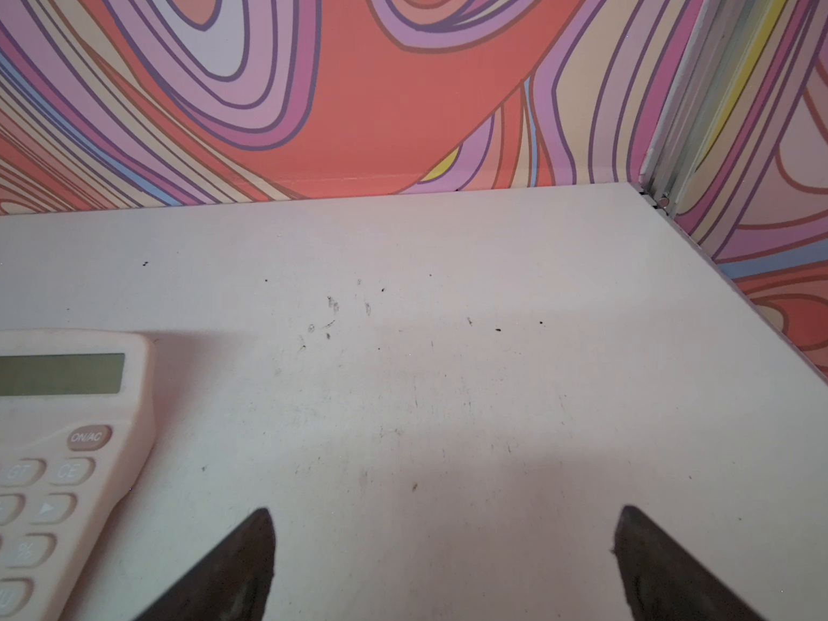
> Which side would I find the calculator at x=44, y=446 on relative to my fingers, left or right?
left
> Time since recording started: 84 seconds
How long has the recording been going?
84 seconds
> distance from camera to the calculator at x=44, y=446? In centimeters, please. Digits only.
16
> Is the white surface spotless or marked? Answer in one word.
Marked
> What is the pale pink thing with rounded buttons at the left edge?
A calculator
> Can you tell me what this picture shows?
A pale pink calculator sits on a scuffed white surface in front of colorful swirly panels, with two dark gripper fingertips at the bottom.
